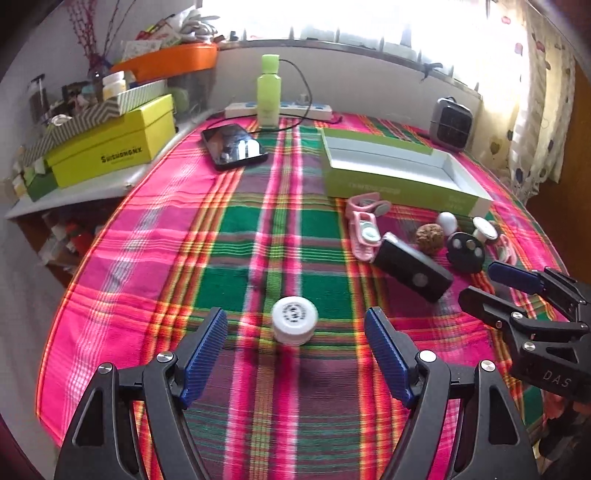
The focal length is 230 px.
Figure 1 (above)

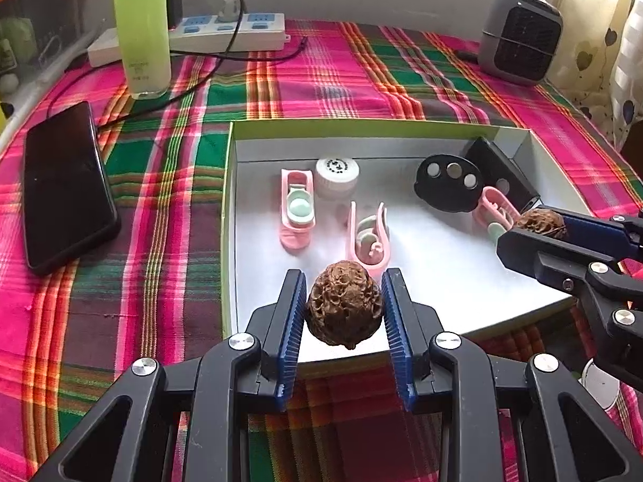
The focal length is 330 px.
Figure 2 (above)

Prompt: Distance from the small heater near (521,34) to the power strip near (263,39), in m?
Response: ~0.331 meters

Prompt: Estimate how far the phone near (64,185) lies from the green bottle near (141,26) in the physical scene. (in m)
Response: I get 0.144 meters.

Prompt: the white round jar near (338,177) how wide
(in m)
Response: Something like 0.025 meters.

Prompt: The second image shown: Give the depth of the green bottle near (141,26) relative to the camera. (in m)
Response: Approximately 0.210 meters.

